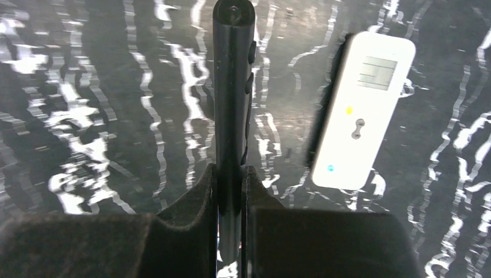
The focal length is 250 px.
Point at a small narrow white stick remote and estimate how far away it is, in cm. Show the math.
Pixel: (379, 54)
Edge pixels: (330, 187), (385, 35)
Span in pixels = sqrt((385 - 330)^2 + (187 - 35)^2) = 162 px
True span ≈ 13.0 cm
Depth = focal length * true span / span in pixels = 250 * 13.0 / 162 = 20.1 cm
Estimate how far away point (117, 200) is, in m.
0.249
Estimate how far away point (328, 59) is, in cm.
20.7
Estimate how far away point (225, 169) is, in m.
0.112
